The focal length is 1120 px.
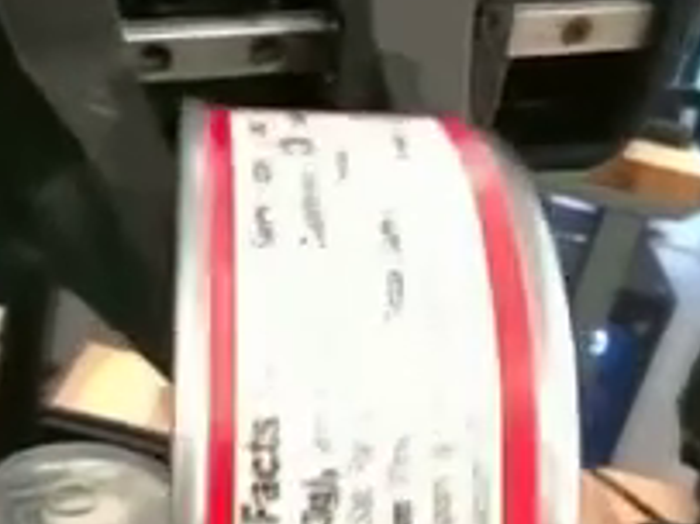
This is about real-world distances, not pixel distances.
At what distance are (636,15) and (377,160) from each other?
12.4 cm

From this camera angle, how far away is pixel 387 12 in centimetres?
17.7

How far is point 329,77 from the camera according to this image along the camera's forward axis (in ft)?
0.674

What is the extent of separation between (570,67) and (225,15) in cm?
7.5

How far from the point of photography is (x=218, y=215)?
0.109 m

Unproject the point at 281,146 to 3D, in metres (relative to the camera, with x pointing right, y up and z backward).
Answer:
(-0.007, 0.011, -0.114)

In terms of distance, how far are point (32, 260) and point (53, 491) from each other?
271 mm

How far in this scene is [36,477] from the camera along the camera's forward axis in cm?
43.1

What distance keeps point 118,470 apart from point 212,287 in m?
0.363

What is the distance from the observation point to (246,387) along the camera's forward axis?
0.100 m

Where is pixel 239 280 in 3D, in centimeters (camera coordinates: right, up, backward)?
(-1.1, -0.2, -10.5)

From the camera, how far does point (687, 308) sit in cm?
333.9

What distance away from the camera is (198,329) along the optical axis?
10.3 cm

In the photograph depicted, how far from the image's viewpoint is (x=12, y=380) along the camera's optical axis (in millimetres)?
480

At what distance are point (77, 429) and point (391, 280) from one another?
1.499 ft

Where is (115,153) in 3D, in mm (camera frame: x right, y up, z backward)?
(-32, 15, -152)

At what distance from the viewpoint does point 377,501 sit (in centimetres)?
9.8

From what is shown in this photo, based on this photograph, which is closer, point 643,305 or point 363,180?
point 363,180
